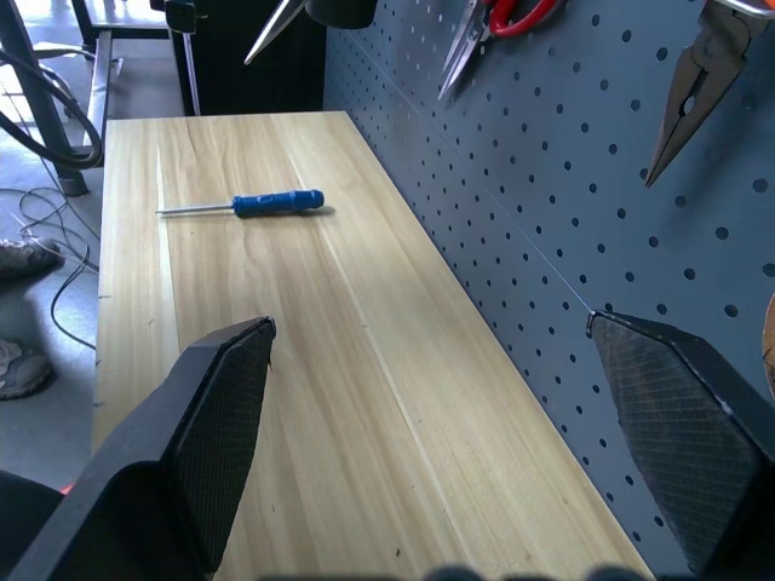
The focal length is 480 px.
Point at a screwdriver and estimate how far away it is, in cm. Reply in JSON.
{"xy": [294, 200], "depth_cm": 47.3}
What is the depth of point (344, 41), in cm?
65.2
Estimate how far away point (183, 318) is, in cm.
37.0
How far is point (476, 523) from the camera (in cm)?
28.5
